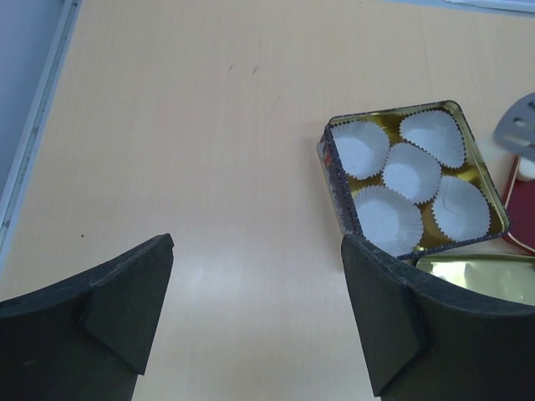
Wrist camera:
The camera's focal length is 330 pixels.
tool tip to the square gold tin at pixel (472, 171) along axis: 190 mm
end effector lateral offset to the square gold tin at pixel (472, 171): right 247 mm
